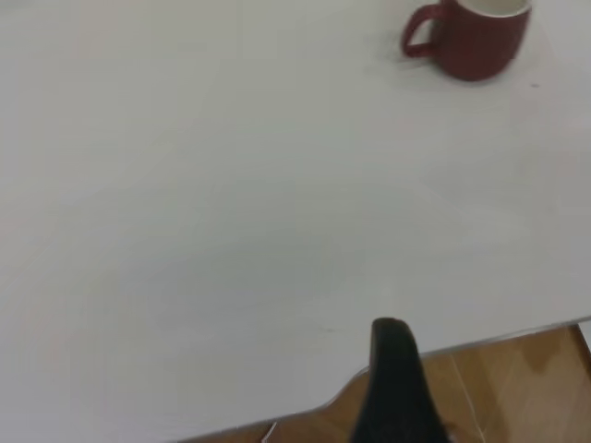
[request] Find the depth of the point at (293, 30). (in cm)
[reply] 62.5 cm
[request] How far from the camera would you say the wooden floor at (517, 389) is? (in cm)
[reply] 139.7 cm
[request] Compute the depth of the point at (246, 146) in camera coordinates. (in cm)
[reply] 56.1 cm
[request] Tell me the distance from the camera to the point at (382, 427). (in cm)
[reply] 8.5 cm
